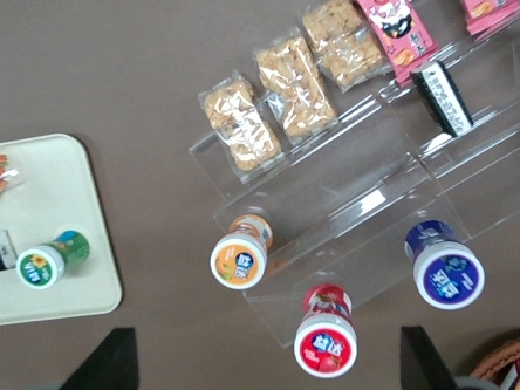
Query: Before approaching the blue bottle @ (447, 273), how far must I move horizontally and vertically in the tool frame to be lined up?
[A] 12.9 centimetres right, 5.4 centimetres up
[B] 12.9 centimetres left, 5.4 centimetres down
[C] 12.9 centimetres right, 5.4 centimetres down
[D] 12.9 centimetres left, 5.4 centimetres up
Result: C
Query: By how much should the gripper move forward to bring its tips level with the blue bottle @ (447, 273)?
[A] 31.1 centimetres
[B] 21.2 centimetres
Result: B
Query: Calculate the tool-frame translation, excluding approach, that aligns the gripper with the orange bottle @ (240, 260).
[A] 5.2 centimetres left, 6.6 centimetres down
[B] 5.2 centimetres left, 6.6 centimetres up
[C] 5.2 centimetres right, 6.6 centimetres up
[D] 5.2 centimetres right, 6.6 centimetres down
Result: A
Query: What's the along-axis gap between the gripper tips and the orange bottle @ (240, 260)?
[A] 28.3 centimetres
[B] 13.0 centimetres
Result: A
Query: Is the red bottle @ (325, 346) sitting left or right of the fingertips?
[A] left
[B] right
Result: B
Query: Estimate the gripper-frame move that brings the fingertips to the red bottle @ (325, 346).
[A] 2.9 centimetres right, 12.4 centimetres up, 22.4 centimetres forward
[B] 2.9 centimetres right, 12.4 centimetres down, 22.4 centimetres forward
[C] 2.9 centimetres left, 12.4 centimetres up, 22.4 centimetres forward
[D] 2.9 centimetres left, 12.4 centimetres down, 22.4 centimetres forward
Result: B
